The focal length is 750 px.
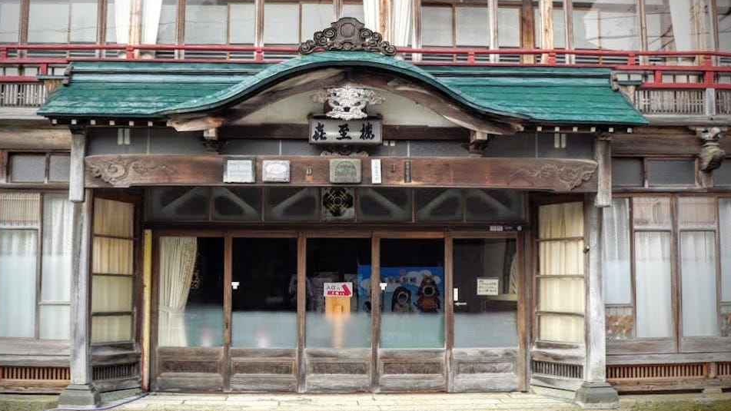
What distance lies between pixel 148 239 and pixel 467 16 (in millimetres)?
7010

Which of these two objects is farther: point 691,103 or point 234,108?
point 691,103

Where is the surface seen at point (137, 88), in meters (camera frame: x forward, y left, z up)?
(11.56, 3.56, 1.83)

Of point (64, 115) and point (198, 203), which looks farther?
point (198, 203)

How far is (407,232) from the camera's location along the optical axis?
42.7 ft

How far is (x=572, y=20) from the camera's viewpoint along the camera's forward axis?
1383cm

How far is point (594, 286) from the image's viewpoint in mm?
11946

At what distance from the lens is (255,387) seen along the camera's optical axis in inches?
497

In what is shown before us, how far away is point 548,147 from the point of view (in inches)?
462

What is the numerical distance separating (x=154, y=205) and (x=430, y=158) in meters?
4.92

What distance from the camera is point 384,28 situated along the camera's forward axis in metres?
13.4

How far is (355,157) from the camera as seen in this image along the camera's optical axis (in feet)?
36.9

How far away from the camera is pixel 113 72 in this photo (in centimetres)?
1179

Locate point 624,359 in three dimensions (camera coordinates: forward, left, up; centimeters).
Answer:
(1257, -426, -253)

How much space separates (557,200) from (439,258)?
7.32 ft

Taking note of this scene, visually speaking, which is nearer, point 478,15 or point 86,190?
point 86,190

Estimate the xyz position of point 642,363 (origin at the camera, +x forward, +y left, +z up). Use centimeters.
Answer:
(1265, -457, -262)

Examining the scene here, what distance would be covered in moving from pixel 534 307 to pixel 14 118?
9248 mm

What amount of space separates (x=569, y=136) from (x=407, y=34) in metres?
3.58

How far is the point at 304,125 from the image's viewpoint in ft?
37.1

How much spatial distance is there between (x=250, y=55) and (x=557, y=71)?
5.30 metres
